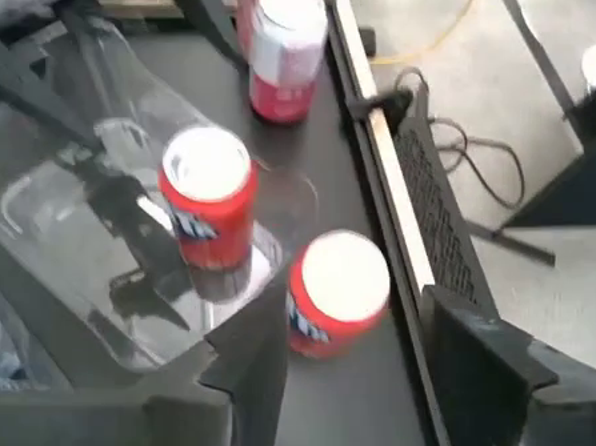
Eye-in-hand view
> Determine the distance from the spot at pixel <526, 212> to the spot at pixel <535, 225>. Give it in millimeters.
118 millimeters
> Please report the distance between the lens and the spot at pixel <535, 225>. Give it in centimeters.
137 centimeters
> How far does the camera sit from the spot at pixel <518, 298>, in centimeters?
130 centimeters
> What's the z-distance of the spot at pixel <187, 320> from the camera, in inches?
14 inches
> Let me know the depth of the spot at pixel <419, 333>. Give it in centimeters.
37 centimeters
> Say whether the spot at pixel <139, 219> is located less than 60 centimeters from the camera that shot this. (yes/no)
yes
